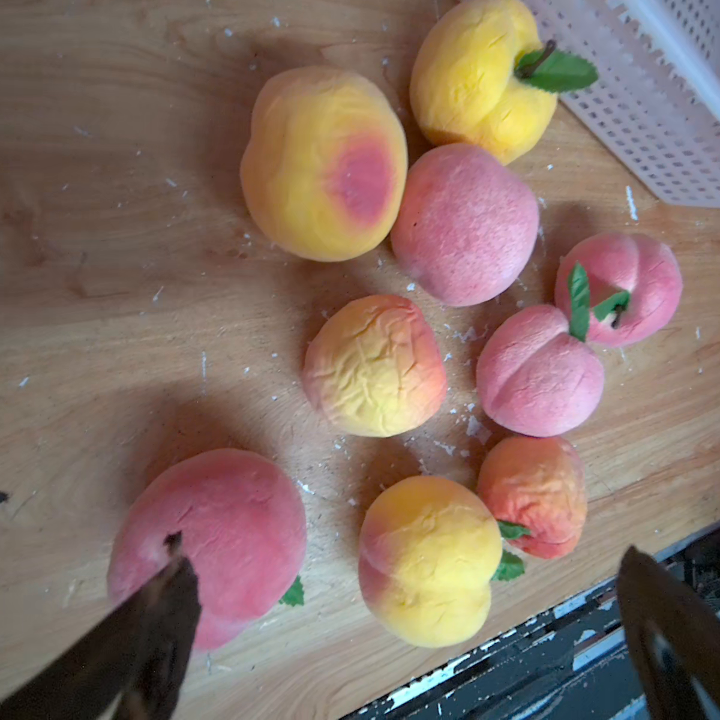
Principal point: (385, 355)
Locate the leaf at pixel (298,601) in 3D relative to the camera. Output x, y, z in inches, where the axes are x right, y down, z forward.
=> -1.9, 4.8, 8.1
